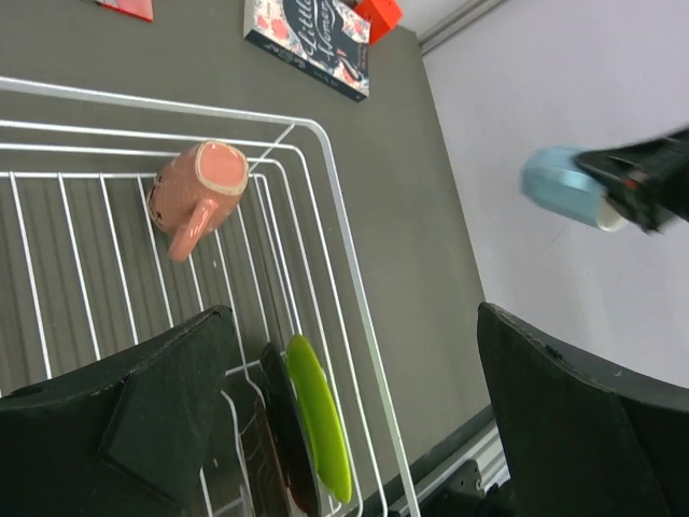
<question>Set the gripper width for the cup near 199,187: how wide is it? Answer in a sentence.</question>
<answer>The true width of the cup near 199,187 is 63 millimeters.</answer>
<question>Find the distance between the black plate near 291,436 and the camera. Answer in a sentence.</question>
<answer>Looking through the camera, the black plate near 291,436 is about 301 millimeters away.</answer>
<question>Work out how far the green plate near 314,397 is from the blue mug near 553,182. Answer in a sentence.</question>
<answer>The segment joining the green plate near 314,397 and the blue mug near 553,182 has a length of 338 millimeters.</answer>
